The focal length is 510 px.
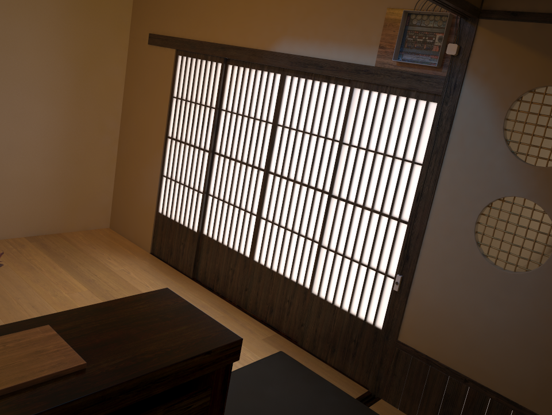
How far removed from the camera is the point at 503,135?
277 centimetres

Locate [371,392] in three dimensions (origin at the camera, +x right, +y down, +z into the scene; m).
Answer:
(0.65, 1.25, 3.47)

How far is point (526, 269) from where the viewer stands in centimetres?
277

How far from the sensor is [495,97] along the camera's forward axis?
2779mm

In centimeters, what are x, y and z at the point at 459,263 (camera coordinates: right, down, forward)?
(108, 33, 299)

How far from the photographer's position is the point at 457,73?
9.54 feet

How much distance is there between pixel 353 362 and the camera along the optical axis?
357 centimetres

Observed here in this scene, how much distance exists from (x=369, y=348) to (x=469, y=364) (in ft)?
2.29

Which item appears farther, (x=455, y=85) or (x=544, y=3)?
(x=455, y=85)

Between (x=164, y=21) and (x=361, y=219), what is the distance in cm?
275

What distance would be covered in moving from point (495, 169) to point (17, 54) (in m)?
4.00

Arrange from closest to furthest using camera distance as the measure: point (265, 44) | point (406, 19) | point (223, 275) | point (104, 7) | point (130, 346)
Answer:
point (130, 346), point (406, 19), point (265, 44), point (223, 275), point (104, 7)

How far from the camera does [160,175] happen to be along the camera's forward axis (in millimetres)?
4959

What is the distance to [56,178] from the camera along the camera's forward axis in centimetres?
504

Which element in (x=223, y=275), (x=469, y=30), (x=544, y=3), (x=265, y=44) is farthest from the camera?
(x=223, y=275)

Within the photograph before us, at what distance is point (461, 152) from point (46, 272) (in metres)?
3.44

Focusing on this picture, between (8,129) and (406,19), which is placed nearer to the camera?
(406,19)

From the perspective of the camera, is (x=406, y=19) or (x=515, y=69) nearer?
(x=515, y=69)

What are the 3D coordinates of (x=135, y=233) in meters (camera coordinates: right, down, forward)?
(-1.45, 0.27, 5.30)

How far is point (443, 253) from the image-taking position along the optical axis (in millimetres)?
3053

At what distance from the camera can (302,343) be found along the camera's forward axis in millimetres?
3877

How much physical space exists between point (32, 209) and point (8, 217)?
225mm

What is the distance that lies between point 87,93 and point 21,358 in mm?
3941
